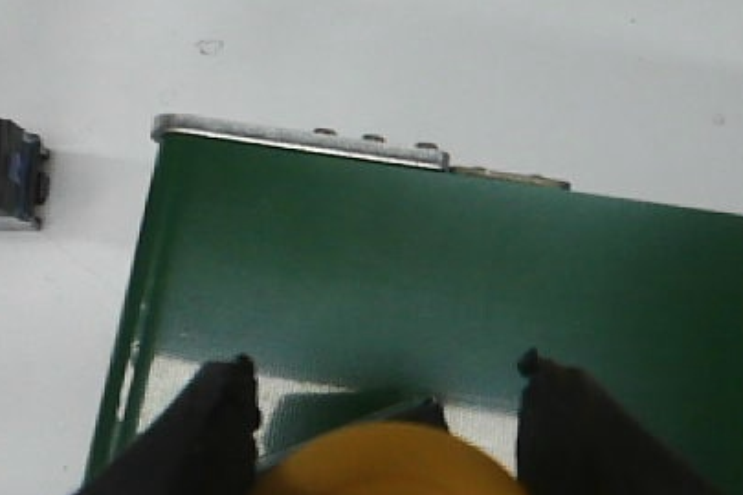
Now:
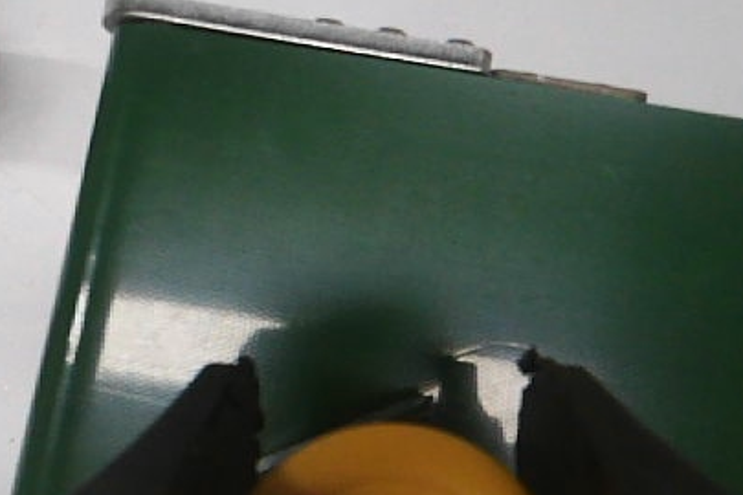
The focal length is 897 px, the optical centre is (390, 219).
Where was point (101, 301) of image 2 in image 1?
[149, 356]
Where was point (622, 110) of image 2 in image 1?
[554, 197]
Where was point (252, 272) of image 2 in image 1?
[267, 327]
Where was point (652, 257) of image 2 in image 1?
[576, 313]
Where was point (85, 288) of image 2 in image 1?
[135, 346]
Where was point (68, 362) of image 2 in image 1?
[126, 399]
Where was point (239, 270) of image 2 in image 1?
[257, 326]
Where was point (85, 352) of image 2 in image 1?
[138, 391]
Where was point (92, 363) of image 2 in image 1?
[140, 408]
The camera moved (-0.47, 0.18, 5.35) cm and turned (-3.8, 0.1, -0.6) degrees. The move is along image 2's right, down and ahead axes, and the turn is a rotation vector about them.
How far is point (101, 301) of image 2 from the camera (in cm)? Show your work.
Same point in image 1: (149, 356)
Lens distortion: small
Corrected for the turn = (149, 356) rotated by (3.8, -0.1, 0.6) degrees = (148, 293)
Shift in x = 148 − 101 = 47 px
Pixels from centre = 148 − 390 = -242 px
Depth = (focal length × move right − pixels from centre × move ahead) ÷ shift = (897 × (-0.47) − (-242) × 5.35) ÷ 47 = (-421.59 − (-1294.7)) ÷ 47 = 873.11 ÷ 47 = 18.6 cm
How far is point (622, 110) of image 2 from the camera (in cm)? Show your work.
Same point in image 1: (554, 197)
Lens distortion: small
Corrected for the turn = (554, 197) rotated by (3.8, -0.1, 0.6) degrees = (554, 139)
Shift in x = 554 − 622 = -68 px
Pixels from centre = 554 − 390 = 164 px
Depth = (focal length × move right − pixels from centre × move ahead) ÷ shift = (897 × (-0.47) − 164 × 5.35) ÷ (-68) = (-421.59 − 877.4) ÷ (-68) = -1298.99 ÷ (-68) = 19.1 cm
